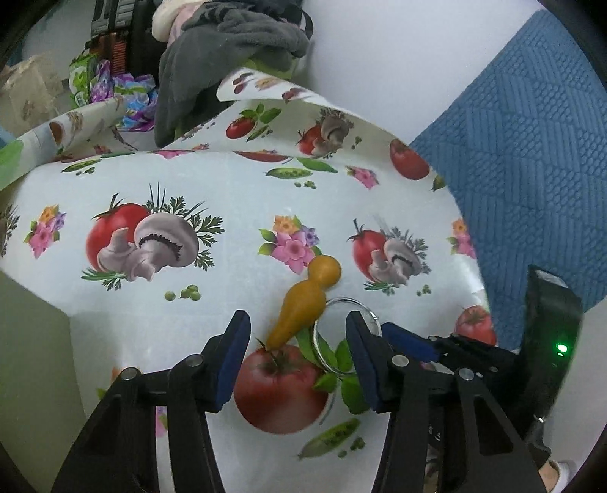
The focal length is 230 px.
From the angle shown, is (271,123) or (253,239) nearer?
(253,239)

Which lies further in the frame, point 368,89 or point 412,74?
point 368,89

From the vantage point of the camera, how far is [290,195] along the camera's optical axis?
0.230 meters

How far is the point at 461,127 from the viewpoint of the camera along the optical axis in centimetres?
23.4

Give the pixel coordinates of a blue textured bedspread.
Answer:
[531, 171]

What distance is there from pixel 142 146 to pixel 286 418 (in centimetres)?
96.9

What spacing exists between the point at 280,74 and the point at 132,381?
24.36 inches

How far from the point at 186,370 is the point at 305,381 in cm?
11.0

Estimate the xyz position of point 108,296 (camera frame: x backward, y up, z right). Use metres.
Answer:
(-0.123, -0.029, -0.134)

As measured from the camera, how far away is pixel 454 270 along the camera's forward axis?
0.249 metres

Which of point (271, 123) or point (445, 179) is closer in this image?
point (445, 179)

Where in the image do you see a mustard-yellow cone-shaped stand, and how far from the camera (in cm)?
(304, 303), 15.7 cm

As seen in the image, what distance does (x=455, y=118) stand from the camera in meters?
0.237

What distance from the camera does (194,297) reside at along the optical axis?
151mm

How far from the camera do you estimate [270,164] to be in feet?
0.795

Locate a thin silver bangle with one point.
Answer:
(316, 341)

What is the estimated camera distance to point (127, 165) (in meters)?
0.178

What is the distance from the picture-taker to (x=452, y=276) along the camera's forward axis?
9.77 inches

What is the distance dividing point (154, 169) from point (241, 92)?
22.0cm

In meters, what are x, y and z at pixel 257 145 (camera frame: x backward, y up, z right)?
(-0.406, 0.206, -0.077)
